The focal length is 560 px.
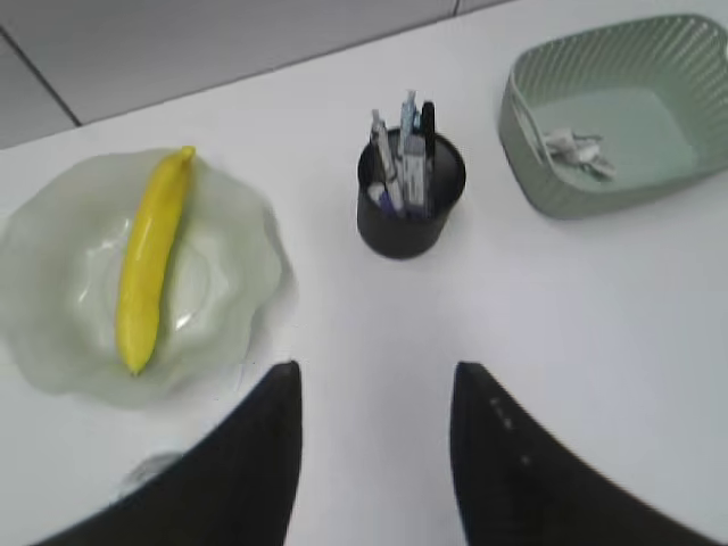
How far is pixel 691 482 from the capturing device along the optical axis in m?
0.456

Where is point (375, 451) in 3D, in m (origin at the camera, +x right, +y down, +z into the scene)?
(0.009, 0.161, 0.452)

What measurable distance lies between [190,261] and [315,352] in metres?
0.136

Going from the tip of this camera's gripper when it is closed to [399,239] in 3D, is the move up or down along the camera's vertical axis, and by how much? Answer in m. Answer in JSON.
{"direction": "up", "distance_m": 0.044}

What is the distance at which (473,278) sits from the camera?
19.83 inches

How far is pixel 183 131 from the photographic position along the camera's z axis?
536mm

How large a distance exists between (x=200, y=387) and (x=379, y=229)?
0.196 metres

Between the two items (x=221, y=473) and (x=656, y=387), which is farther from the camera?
(x=656, y=387)

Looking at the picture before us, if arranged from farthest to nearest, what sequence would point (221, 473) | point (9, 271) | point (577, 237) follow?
point (577, 237) > point (9, 271) > point (221, 473)

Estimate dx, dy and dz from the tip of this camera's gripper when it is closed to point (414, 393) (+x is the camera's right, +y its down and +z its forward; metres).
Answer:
(0.039, 0.084, 0.348)

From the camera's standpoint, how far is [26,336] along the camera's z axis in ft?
1.436

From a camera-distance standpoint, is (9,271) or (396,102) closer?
(9,271)

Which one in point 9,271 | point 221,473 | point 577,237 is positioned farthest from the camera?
point 577,237

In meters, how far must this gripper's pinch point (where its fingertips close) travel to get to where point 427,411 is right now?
0.360

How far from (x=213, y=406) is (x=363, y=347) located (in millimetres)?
131

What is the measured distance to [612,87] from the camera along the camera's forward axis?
0.557 m

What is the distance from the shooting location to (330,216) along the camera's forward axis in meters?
0.516

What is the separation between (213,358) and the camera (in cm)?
44.1

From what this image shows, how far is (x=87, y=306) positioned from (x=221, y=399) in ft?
0.462

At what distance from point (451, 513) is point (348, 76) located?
0.409m

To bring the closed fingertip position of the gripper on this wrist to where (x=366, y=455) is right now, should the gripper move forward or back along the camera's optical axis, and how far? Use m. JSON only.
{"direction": "forward", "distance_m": 0.331}

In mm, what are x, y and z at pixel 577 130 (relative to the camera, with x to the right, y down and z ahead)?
(212, -120, 560)

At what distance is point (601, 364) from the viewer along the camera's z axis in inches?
19.04

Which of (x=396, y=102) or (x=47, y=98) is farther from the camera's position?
(x=396, y=102)

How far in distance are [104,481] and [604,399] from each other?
0.408 m

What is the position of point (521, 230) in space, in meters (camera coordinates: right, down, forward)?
(0.146, -0.019, 0.521)

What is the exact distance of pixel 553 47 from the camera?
1.619ft
